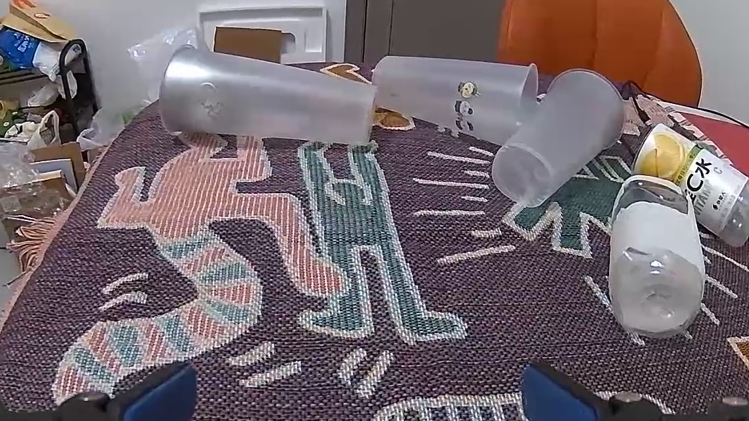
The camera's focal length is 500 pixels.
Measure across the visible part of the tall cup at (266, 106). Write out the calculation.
True span ≈ 6.4 cm
Edge pixels: (264, 137), (269, 62)
Apparent span = √((269 - 264)² + (137 - 62)²) = 75 px
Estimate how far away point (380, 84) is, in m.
0.449
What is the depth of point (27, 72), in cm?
135.7
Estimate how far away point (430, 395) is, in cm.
23.8
